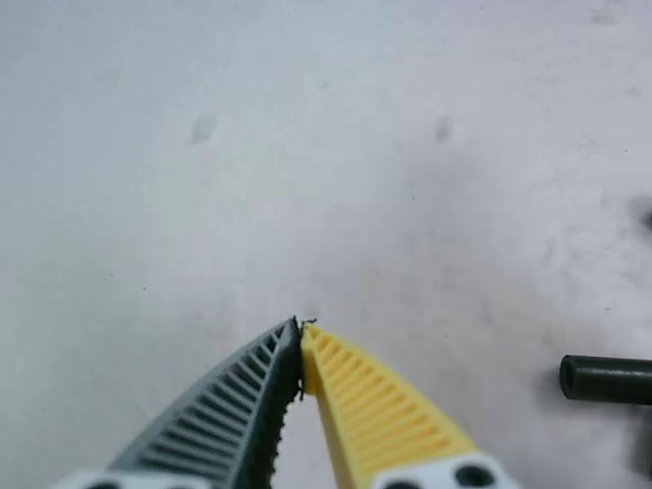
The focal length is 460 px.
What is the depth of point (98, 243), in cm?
25.0
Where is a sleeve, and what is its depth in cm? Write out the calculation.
Pixel: (606, 379)
Opposite edges: (604, 401), (607, 358)
Size in pixels = sqrt((607 - 604)**2 + (401 - 358)**2) = 43 px
Real size ~ 1.7 cm
Depth = focal length * real size / size in pixels = 460 * 1.7 / 43 = 18.2 cm
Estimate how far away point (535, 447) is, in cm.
18.7
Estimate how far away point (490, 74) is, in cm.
28.5
